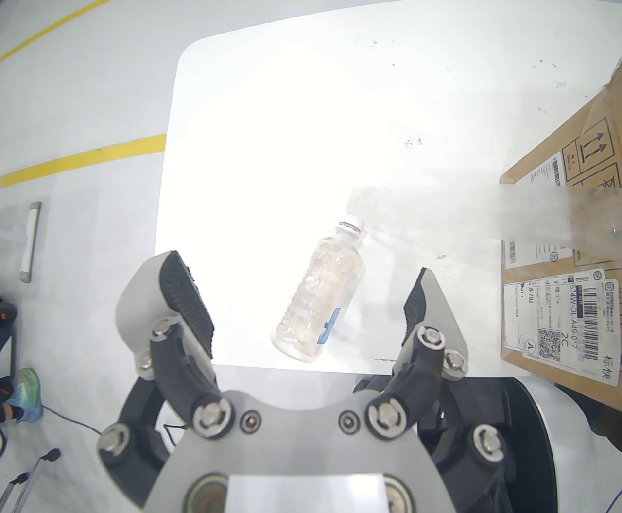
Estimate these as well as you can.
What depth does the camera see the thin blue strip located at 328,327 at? About 264 mm from the camera.
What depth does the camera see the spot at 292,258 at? About 335 mm from the camera.
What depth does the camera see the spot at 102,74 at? About 1323 mm from the camera.
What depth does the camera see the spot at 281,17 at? About 1138 mm from the camera.
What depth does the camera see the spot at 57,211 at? About 1223 mm from the camera.
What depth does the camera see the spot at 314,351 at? About 263 mm from the camera.
